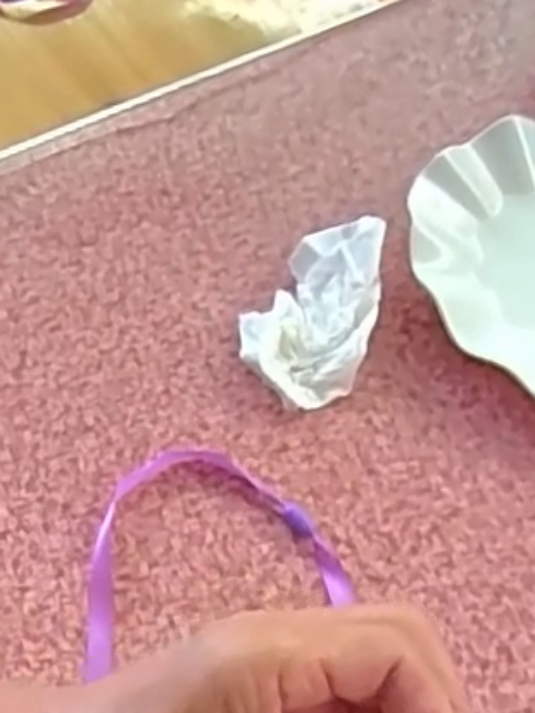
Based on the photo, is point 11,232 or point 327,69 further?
point 327,69

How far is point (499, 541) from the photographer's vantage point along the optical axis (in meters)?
0.447

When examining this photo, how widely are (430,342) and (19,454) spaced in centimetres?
20.7

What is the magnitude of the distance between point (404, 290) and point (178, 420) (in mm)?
137

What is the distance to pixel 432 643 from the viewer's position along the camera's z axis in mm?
297

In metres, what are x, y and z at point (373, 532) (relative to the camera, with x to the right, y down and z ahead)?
(0.047, 0.078, 0.443)

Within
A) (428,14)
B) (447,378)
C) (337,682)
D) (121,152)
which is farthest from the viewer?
(428,14)

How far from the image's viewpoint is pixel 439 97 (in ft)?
1.946

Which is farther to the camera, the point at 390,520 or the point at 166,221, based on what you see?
the point at 166,221

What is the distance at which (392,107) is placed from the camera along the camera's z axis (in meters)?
0.587

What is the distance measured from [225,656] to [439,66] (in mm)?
432

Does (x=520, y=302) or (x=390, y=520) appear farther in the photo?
(x=520, y=302)

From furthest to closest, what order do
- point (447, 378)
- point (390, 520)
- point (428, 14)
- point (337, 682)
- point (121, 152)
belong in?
1. point (428, 14)
2. point (121, 152)
3. point (447, 378)
4. point (390, 520)
5. point (337, 682)

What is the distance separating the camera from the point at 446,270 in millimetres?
510

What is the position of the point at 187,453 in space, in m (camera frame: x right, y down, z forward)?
(-0.037, 0.044, 0.453)

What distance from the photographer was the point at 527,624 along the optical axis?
0.428 metres

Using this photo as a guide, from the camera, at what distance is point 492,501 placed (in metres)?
0.457

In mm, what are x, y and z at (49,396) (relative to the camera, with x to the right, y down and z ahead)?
(-102, 19, 464)

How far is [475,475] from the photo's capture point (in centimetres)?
46.4

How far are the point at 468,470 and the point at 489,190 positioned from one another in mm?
162

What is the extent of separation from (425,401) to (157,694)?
0.804 feet

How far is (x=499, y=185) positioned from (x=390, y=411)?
150 millimetres

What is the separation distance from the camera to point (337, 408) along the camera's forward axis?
47.4 centimetres
